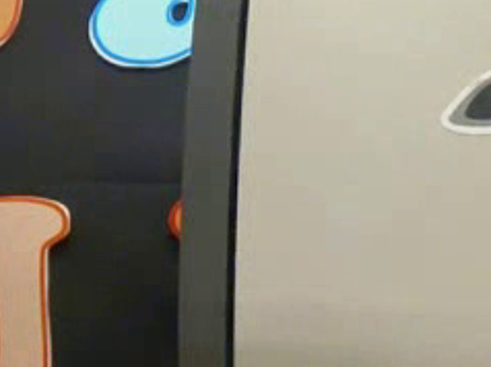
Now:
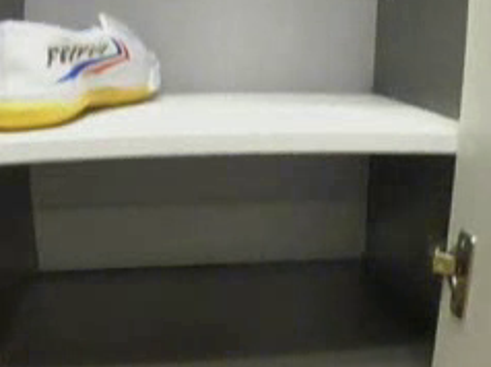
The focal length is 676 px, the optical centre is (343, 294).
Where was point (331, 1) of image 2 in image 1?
out of view
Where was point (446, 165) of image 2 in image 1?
out of view
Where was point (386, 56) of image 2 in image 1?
out of view
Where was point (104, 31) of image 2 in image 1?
out of view
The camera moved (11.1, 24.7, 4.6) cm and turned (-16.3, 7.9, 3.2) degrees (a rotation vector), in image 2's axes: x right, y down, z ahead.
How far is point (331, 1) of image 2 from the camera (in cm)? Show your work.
In image 1: out of view, so can't triangulate
Depth by eye: about 59.6 cm
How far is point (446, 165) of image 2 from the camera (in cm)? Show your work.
In image 1: out of view, so can't triangulate
Depth by eye: about 44.5 cm
